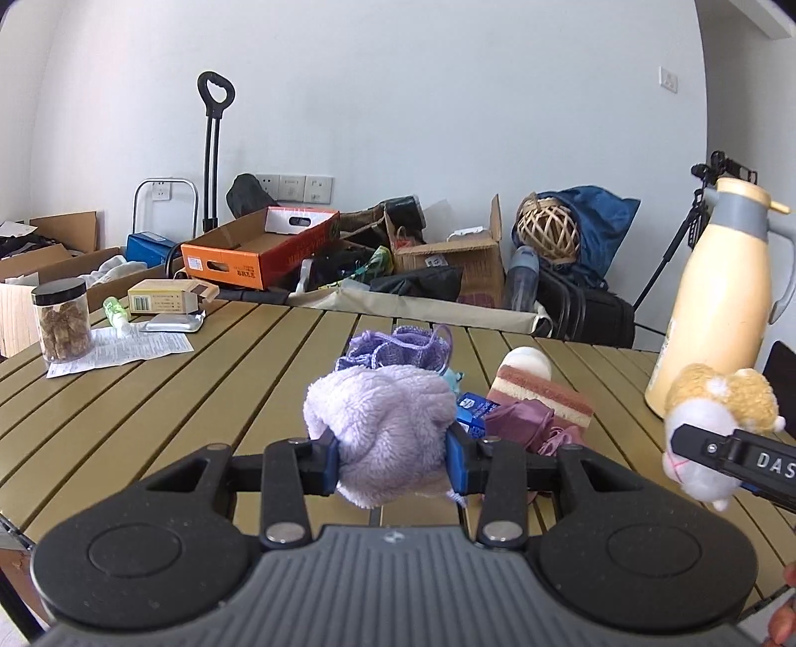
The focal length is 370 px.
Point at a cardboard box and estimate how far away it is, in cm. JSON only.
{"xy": [476, 252], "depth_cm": 75.6}
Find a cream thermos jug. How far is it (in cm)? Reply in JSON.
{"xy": [709, 288], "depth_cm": 31.1}
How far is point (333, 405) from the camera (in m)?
0.12
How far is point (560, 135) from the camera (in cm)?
99.4
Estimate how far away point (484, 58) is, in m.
0.92
